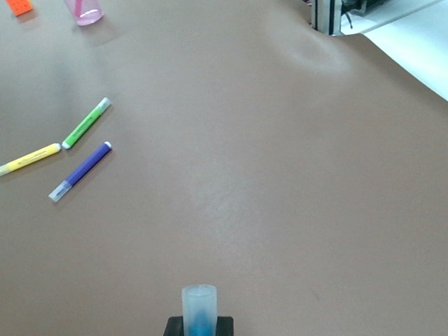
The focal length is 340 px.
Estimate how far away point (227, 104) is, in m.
0.586
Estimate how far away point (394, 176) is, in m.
0.429
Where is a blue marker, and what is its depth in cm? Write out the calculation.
Position in the image: (104, 148)
Edge pixels: (51, 199), (110, 143)
Apparent size = sqrt((110 - 51)^2 + (199 - 143)^2) = 81 px
True size ≈ 13.1 cm
Distance from the camera = focal length * true size / apparent size = 340 * 13.1 / 81 = 55.0 cm
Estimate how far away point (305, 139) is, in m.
0.498
